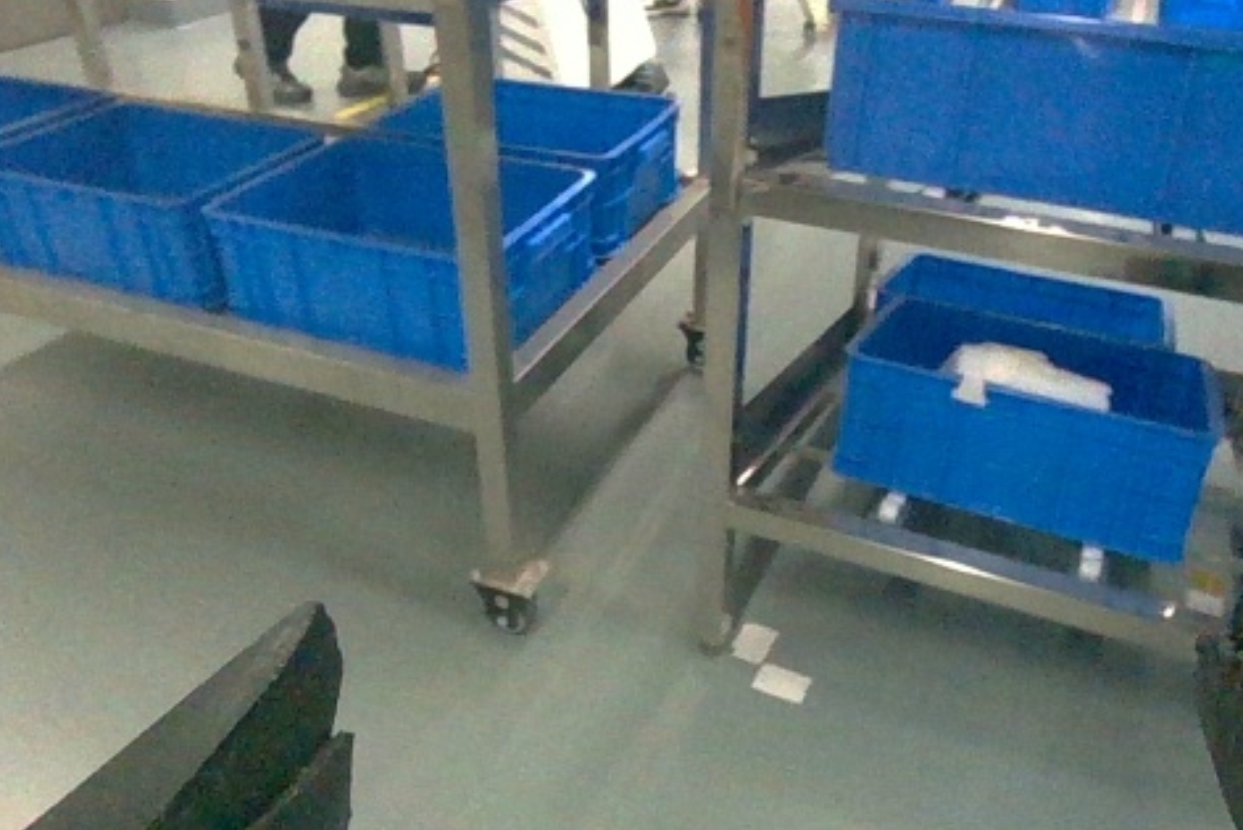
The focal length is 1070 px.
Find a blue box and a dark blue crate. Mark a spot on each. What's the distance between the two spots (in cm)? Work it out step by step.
Blue box: at (335, 243), depth ≈ 131.7 cm
Dark blue crate: at (1196, 127), depth ≈ 96.6 cm
Difference across the image ≈ 90.3 cm
Depth difference = 131.7 - 96.6 = 35.1 cm
Distance = √(difference across the image² + depth difference²) = √(90.3² + 35.1²) = 96.9 cm
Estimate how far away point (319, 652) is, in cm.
9.7
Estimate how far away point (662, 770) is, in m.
1.29
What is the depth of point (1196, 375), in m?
1.39
